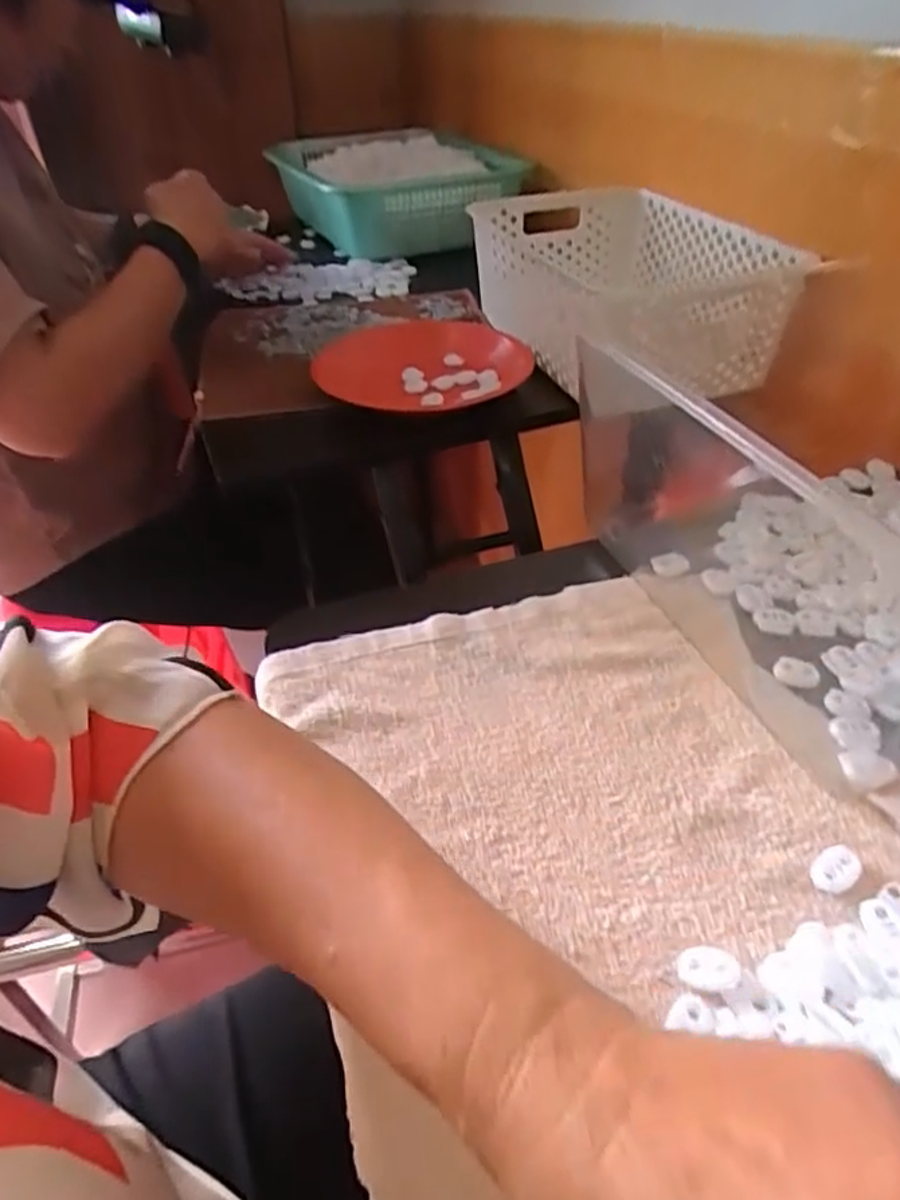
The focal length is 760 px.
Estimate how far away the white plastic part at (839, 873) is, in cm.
31.5
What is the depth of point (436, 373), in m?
0.705
